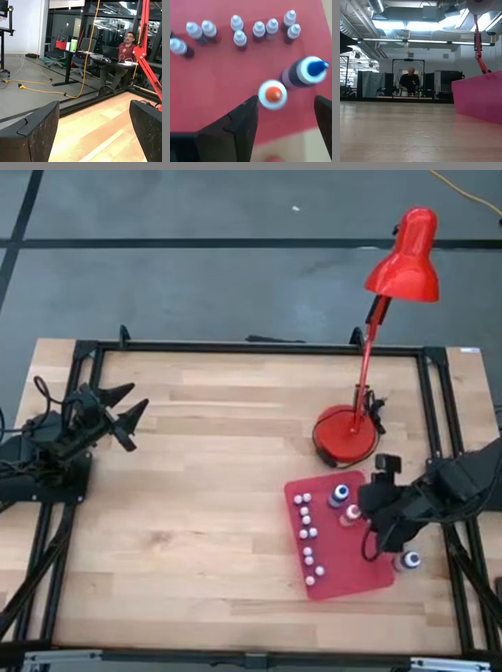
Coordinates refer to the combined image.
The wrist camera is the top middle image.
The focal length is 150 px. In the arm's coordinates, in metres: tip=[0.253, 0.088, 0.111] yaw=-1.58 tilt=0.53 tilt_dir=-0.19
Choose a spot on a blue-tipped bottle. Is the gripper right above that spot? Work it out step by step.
Blue-tipped bottle: pixel (306, 71)
Spot straight below the gripper: (280, 105)
Gap right in the picture: about 0.026 m
Gap up in the picture: about 0.033 m
Picture right, in the arm's axes = (cos(yaw), sin(yaw)) = (cos(-1.58), sin(-1.58)) = (-0.009, -1.000)
Picture up, in the arm's axes = (-sin(yaw), cos(yaw)) = (1.000, -0.009)
Move = gap right * picture right + gap up * picture up = 0.026 * (-0.009, -1.000) + 0.033 * (1.000, -0.009) = (0.033, -0.026) m
Goal = tip + move = (0.253, 0.088) + (0.033, -0.026) = (0.286, 0.062) m
Distance to move = sqrt(0.033^2 + (-0.026)^2) = 0.042 m
Lined up (within 0.02 m)? 0.042 >= 0.02, so no
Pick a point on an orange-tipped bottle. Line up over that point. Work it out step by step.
Orange-tipped bottle: pixel (272, 95)
Spot straight below the gripper: (280, 105)
Gap right in the picture: about -0.007 m
Gap up in the picture: about 0.009 m
Picture right, in the arm's axes = (cos(yaw), sin(yaw)) = (cos(-1.58), sin(-1.58)) = (-0.009, -1.000)
Picture up, in the arm's axes = (-sin(yaw), cos(yaw)) = (1.000, -0.009)
Move = gap right * picture right + gap up * picture up = -0.007 * (-0.009, -1.000) + 0.009 * (1.000, -0.009) = (0.009, 0.007) m
Goal = tip + move = (0.253, 0.088) + (0.009, 0.007) = (0.262, 0.095) m
Distance to move = sqrt(0.009^2 + 0.007^2) = 0.011 m
Lined up to begin with (within 0.02 m)? 0.011 < 0.02, so yes
